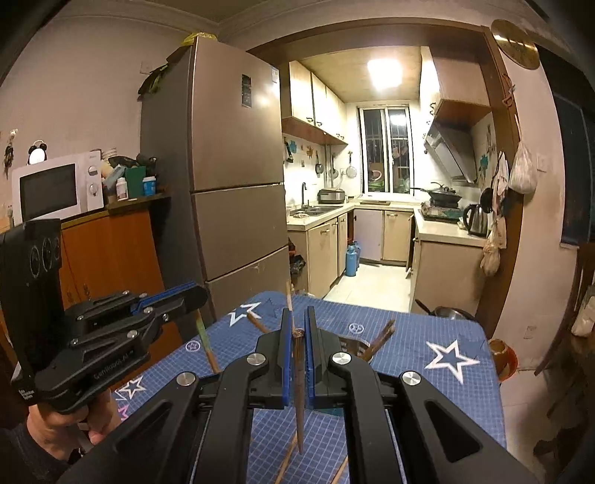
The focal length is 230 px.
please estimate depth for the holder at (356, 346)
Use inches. 13.6
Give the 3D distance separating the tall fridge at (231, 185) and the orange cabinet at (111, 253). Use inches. 22.3
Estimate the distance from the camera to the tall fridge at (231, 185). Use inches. 34.6
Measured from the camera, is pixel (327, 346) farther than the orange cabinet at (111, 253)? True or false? False
